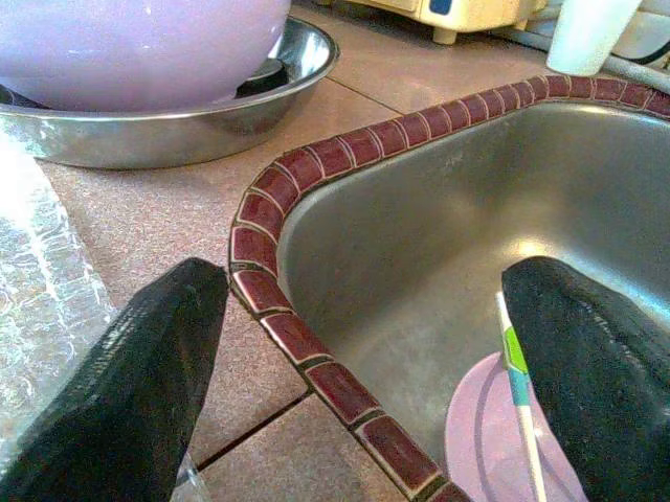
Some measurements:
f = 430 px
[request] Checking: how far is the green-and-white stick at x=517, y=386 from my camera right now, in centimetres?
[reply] 22.5
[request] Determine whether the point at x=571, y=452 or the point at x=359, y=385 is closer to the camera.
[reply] point at x=571, y=452
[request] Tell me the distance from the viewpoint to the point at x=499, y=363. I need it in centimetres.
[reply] 23.9
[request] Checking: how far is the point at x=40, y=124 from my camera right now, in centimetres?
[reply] 14.4
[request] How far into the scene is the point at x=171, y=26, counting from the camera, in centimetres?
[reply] 13.7
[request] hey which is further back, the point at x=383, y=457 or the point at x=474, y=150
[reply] point at x=474, y=150
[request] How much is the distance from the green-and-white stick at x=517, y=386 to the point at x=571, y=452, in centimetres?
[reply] 16.4
